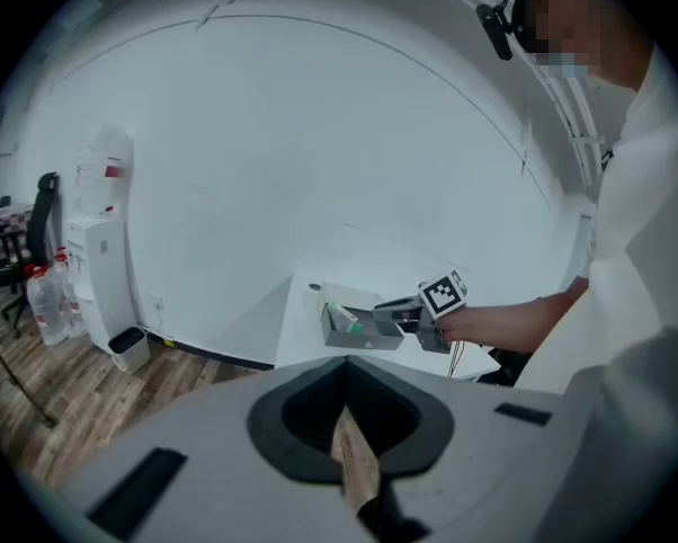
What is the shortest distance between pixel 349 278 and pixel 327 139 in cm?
68.7

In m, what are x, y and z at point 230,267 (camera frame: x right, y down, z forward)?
(-0.536, -0.021, 0.760)

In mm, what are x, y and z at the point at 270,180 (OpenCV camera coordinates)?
(-301, -401, 675)

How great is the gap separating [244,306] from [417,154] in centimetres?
120.6

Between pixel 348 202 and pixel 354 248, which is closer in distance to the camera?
pixel 348 202

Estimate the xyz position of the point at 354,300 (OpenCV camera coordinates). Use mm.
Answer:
(53, 100, 584)

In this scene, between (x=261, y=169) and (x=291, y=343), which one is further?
(x=261, y=169)

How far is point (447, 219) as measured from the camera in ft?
2.861

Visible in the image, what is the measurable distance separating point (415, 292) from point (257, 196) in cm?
100.3

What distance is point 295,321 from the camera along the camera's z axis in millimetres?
483

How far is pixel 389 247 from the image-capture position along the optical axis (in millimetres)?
872

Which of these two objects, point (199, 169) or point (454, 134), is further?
point (454, 134)

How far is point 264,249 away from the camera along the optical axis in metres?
0.766

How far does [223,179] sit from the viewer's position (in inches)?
24.67

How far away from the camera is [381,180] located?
754mm

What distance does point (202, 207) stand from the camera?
64.3 centimetres

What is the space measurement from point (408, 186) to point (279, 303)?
904mm

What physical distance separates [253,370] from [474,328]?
121.6cm

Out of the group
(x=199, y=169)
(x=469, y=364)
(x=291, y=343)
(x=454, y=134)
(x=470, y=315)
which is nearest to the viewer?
(x=470, y=315)

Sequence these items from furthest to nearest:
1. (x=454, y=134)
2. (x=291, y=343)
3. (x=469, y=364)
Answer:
(x=454, y=134) > (x=469, y=364) > (x=291, y=343)

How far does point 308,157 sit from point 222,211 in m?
0.456

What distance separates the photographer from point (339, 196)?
75.1 centimetres

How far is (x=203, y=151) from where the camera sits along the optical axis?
558mm
